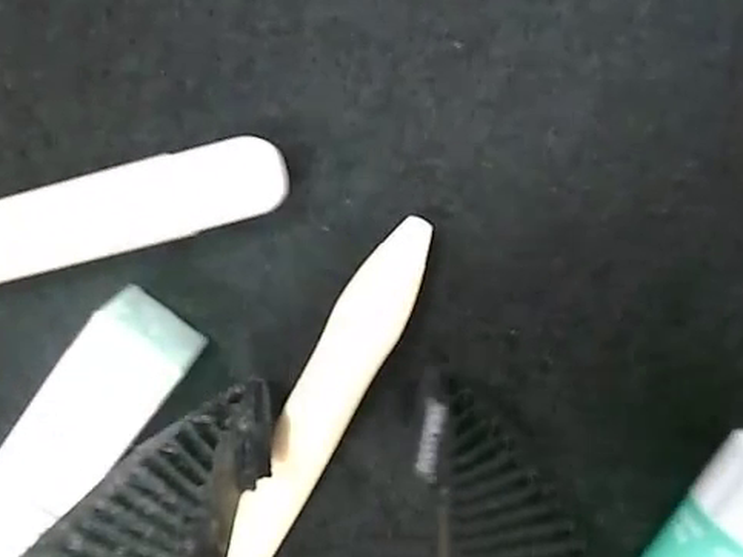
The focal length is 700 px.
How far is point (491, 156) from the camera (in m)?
0.110
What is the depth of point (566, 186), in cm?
11.0
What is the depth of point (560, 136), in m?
0.107
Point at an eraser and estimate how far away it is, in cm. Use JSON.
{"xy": [66, 433], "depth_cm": 12.6}
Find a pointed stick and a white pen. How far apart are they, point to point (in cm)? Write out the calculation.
Pointed stick: at (356, 325), depth: about 11.9 cm
White pen: at (66, 230), depth: about 11.8 cm
Difference in the image plane: about 5.1 cm
Depth difference = 11.9 - 11.8 = 0.1 cm
Straight-line distance = sqrt(difference in the image plane^2 + depth difference^2) = sqrt(5.1^2 + 0.1^2) = 5.1 cm
